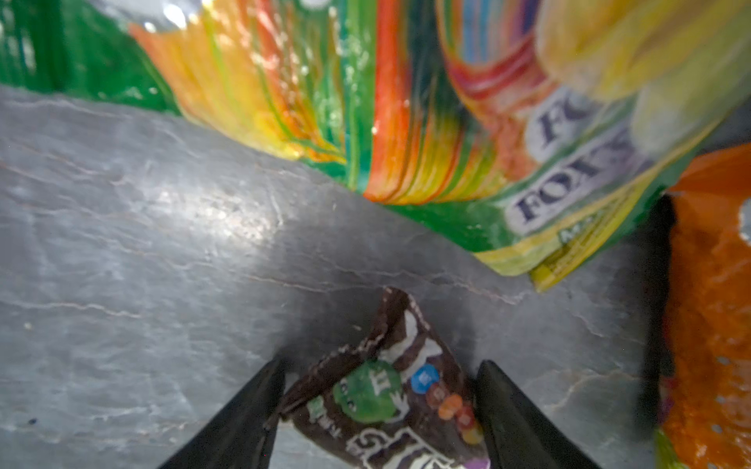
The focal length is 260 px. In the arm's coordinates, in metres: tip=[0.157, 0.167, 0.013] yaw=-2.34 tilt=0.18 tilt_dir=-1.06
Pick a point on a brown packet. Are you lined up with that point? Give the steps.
Brown packet: at (381, 403)
Going straight down, the gripper lands at: (376, 375)
Error right in the picture ≈ 0.000 m
Error up in the picture ≈ 0.004 m
Picture right, in the arm's axes = (cos(yaw), sin(yaw)) = (cos(-2.34), sin(-2.34)) = (-0.696, -0.718)
Picture up, in the arm's axes = (-sin(yaw), cos(yaw)) = (0.718, -0.696)
Move = error right * picture right + error up * picture up = 0.000 * (-0.696, -0.718) + 0.004 * (0.718, -0.696) = (0.003, -0.003) m
Goal = tip + move = (0.157, 0.167) + (0.003, -0.003) = (0.160, 0.164) m
Length of the move = sqrt(0.003^2 + (-0.003)^2) = 0.004 m
Lined up (within 0.02 m)? 0.004 < 0.02, so yes
